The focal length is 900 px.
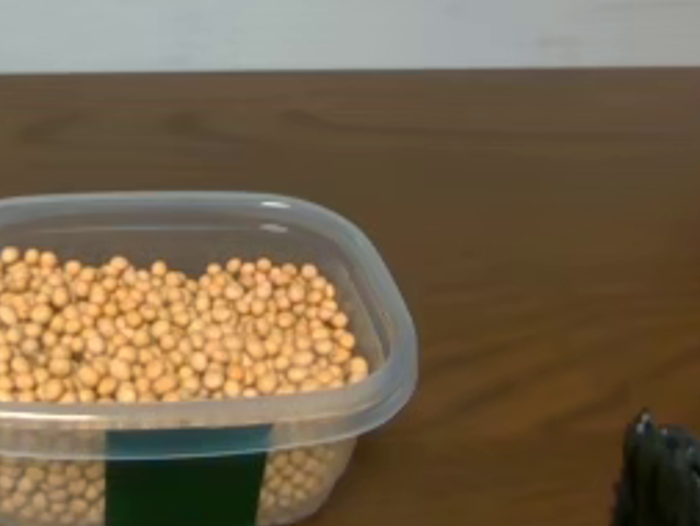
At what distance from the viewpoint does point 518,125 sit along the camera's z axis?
23.52 inches

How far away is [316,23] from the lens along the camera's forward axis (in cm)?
61.0

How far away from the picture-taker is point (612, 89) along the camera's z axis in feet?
2.186

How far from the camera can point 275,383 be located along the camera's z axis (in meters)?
0.286

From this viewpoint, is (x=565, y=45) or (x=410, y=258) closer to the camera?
(x=410, y=258)

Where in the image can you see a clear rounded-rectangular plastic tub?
[153,339]

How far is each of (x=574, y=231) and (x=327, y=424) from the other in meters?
0.274

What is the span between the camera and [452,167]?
539 millimetres

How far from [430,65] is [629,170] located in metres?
0.163

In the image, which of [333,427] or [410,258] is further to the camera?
[410,258]

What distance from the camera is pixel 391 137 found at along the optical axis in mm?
565

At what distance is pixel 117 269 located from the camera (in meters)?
0.315

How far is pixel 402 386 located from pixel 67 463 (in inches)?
3.87

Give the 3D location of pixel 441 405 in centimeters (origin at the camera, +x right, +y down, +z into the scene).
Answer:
(3.3, 5.5, 37.1)

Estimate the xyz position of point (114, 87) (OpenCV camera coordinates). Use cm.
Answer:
(-15.6, -11.7, 57.8)

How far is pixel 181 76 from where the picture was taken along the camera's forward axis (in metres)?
0.606

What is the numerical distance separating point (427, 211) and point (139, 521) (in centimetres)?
26.7

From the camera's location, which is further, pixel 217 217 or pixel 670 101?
pixel 670 101
